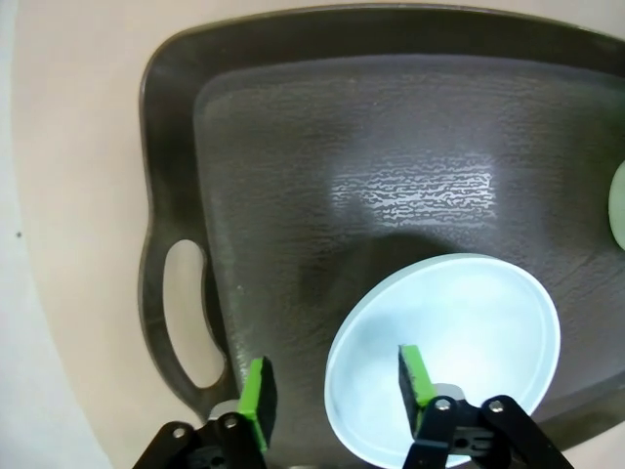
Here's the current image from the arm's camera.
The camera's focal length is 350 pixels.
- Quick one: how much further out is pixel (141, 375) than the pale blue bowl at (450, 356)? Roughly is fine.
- 3cm
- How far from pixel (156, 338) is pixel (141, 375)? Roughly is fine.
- 3cm
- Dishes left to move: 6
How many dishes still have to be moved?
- 6 dishes
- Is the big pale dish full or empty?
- The dish looks empty.
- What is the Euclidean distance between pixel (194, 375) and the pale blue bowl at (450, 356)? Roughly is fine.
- 15cm
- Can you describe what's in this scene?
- A dark tray with a cut-out handle sits on a light surface, with a pale, round dish on it. Part of a light green object shows at the right edge. Two black gripper fingers with bright green pads reach in from the bottom.
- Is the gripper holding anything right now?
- It doesn't look like it has a grip on anything yet, as its fingers are apart on either side of the pale dish's rim.
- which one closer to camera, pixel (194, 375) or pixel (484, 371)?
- pixel (484, 371)
